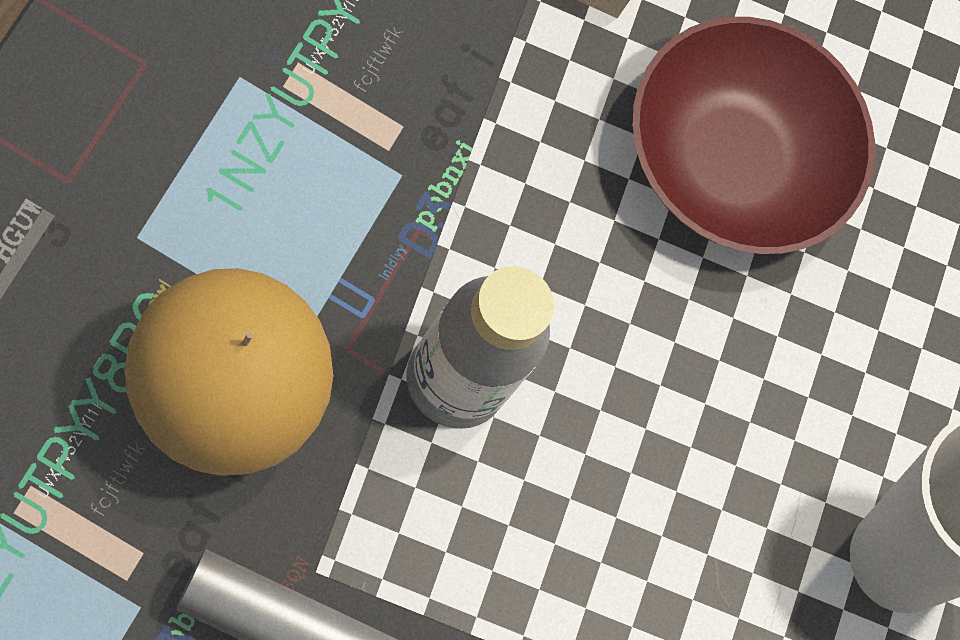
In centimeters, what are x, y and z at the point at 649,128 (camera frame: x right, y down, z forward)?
(7.2, -8.2, 138.0)

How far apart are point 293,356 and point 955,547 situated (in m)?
0.266

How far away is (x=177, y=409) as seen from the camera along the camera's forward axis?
124.4cm

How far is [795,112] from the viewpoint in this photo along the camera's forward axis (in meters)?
1.408

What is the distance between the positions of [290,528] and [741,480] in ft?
0.637

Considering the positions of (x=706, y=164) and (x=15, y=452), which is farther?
(x=706, y=164)

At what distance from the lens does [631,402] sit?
53.38 inches

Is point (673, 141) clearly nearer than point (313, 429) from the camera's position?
No

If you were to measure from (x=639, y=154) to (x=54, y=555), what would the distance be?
29.7cm

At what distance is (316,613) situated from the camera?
127.0 centimetres

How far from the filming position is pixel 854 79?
1429 millimetres

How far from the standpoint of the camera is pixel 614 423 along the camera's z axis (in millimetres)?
1351

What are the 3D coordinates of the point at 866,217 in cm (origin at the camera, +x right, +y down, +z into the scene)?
(16.8, -4.5, 140.9)

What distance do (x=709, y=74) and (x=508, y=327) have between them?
0.692 ft

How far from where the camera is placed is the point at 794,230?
1381 mm

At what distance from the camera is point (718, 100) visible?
1.405m

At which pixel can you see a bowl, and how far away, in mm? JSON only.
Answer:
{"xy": [753, 135], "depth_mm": 1404}
